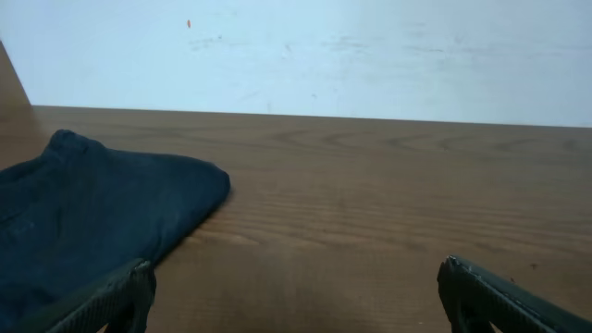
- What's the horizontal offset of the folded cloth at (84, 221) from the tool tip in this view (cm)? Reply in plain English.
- Something like 21.1 centimeters to the left.
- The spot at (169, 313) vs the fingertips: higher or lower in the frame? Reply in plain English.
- In the frame, the spot at (169, 313) appears lower than the fingertips.
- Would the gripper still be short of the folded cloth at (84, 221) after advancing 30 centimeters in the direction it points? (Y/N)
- N.
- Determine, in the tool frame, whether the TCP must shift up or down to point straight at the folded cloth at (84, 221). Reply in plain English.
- Shift down.
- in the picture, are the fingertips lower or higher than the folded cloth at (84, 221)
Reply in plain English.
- The fingertips are lower in the picture.
